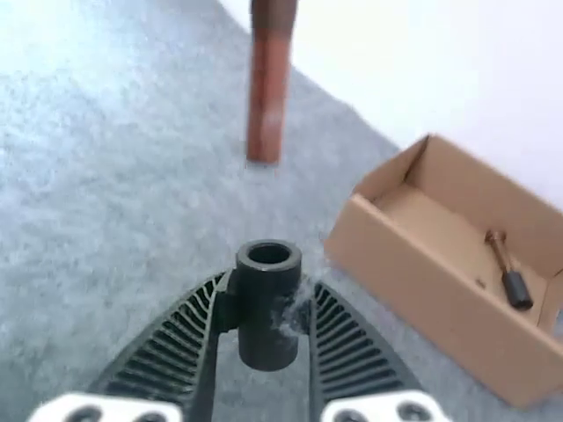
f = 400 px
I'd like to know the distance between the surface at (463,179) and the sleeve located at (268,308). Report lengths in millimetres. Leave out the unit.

368

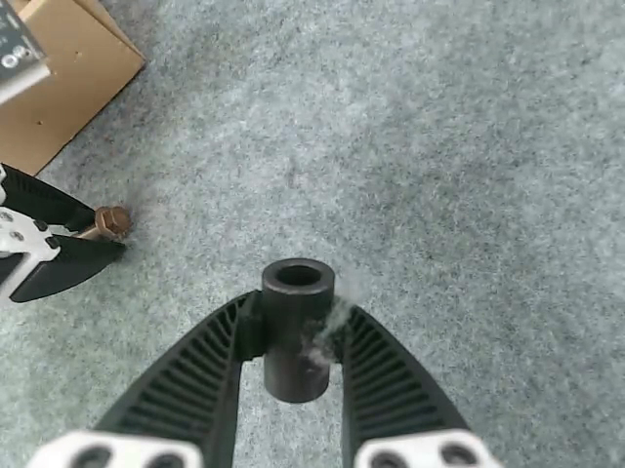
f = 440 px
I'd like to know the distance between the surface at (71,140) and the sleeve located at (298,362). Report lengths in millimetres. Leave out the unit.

233

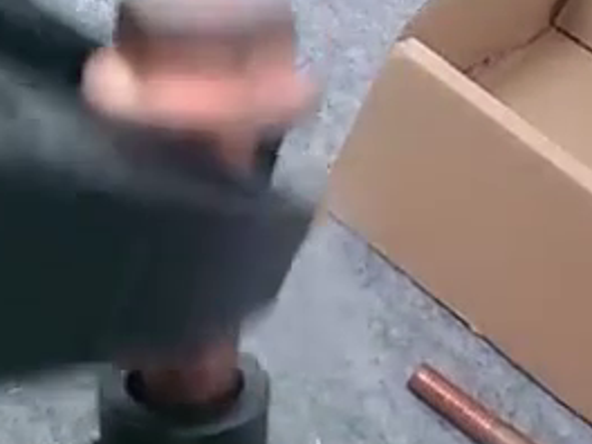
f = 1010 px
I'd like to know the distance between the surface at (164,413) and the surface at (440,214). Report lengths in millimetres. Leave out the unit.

206

